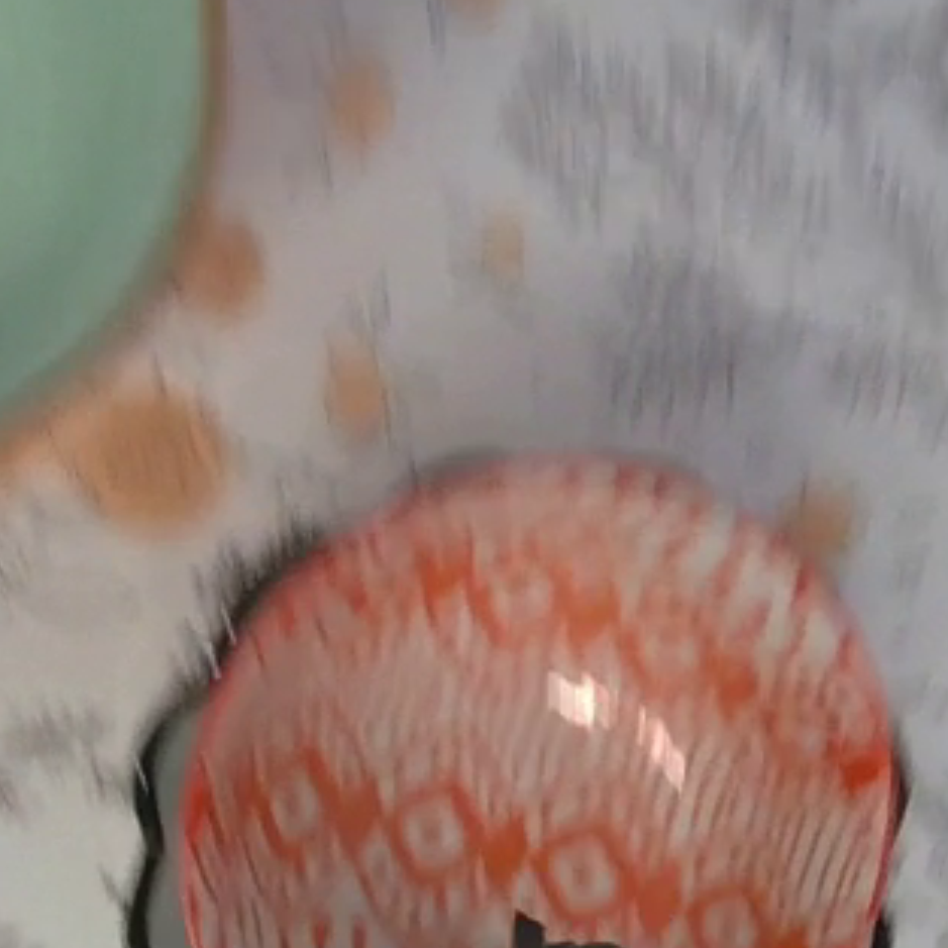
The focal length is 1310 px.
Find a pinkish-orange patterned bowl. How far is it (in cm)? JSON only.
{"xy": [598, 679], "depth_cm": 22.2}
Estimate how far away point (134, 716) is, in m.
0.258
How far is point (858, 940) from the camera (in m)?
0.217
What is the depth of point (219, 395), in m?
0.255
